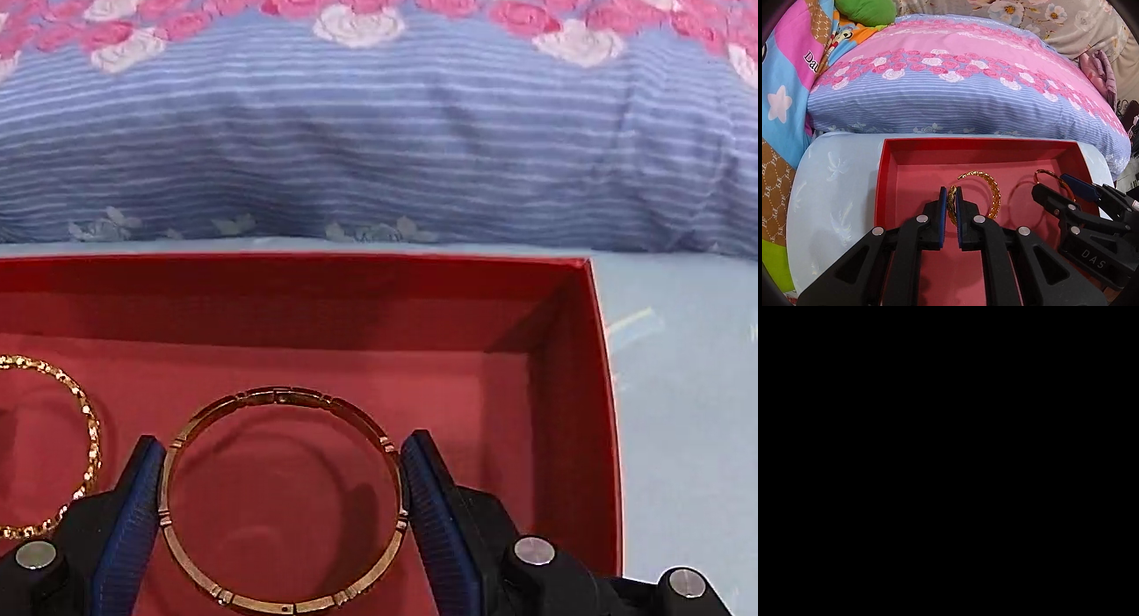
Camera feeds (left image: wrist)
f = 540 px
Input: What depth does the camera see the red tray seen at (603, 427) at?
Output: about 106 millimeters
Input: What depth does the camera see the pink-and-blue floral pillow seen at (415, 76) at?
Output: about 189 millimeters
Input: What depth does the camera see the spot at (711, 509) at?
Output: about 134 millimeters
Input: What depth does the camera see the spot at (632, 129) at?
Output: about 181 millimeters
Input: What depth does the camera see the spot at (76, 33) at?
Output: about 225 millimeters
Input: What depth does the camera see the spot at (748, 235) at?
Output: about 189 millimeters
